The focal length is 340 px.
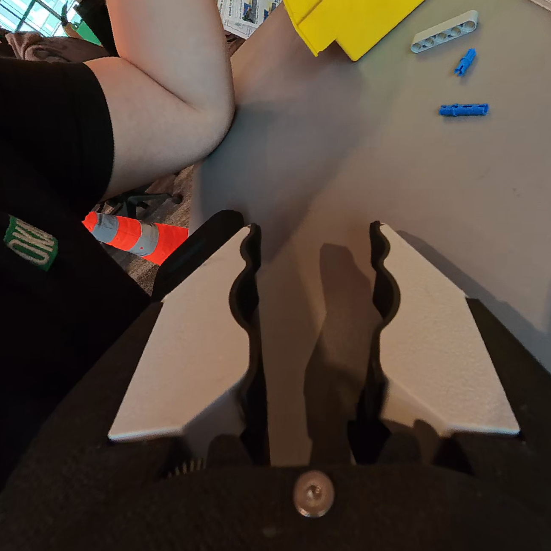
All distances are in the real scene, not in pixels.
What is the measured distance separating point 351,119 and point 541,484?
221 mm

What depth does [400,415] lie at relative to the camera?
0.223 feet

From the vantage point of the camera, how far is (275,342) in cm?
19.4

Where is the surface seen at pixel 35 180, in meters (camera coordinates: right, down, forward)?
(-0.168, -0.070, 0.269)

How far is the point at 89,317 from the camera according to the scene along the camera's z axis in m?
0.24

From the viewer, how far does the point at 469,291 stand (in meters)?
0.13

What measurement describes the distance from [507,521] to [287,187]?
225 mm

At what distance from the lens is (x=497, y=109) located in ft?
0.47

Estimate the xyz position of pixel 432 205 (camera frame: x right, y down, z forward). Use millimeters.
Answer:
(76, -33, 152)

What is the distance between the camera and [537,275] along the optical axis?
0.11 metres

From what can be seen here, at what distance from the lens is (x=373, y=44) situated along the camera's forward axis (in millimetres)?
233

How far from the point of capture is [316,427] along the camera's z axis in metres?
0.15

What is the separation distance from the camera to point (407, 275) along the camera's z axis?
98mm

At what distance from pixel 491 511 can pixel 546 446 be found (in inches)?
0.77

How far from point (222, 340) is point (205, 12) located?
0.30m

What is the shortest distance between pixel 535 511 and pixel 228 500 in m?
0.05

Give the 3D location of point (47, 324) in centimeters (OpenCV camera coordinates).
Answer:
(-12.5, 2.6, 21.4)
